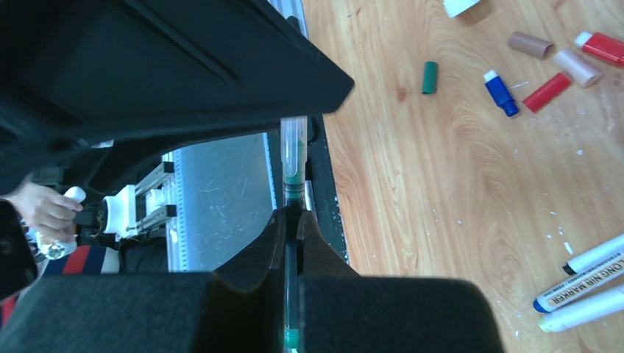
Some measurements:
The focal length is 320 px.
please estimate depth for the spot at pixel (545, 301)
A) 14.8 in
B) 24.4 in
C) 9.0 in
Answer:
C
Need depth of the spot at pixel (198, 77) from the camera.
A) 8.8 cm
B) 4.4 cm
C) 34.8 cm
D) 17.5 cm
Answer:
A
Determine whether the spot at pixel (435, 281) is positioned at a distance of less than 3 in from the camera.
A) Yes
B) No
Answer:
A
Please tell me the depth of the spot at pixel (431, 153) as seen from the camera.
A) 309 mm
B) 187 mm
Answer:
A
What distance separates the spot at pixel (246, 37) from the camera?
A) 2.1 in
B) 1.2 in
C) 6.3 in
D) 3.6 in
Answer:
D
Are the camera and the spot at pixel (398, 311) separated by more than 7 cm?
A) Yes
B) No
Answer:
B
